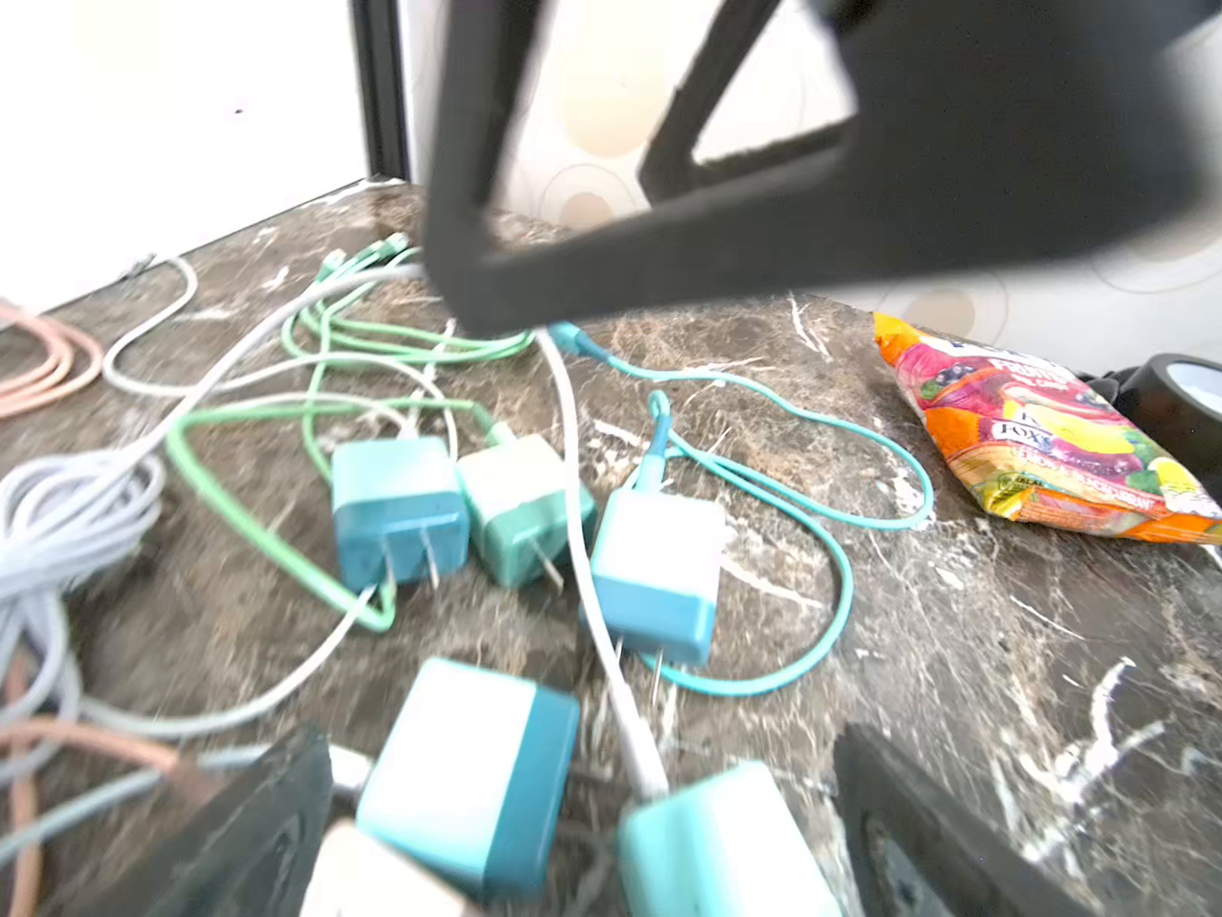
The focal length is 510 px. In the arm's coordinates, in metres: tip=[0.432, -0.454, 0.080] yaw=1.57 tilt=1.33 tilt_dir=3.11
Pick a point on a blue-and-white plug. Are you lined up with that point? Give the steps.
Blue-and-white plug: pixel (469, 763)
Spot straight below the gripper: (560, 828)
Offset right in the picture ≈ -0.023 m
Offset up in the picture ≈ 0.012 m
Picture right, in the arm's axes = (cos(yaw), sin(yaw)) = (cos(1.57), sin(1.57)) = (0.001, 1.000)
Picture up, in the arm's axes = (-sin(yaw), cos(yaw)) = (-1.000, 0.001)
Move = offset right × picture right + offset up × picture up = -0.023 × (0.001, 1.000) + 0.012 × (-1.000, 0.001) = (-0.012, -0.023) m
Target = tip + move = (0.432, -0.454) + (-0.012, -0.023) = (0.420, -0.477) m
Distance to move = √((-0.012)² + (-0.023)²) = 0.026 m
Lined up (within 0.02 m)? 0.026 ≥ 0.02, so no
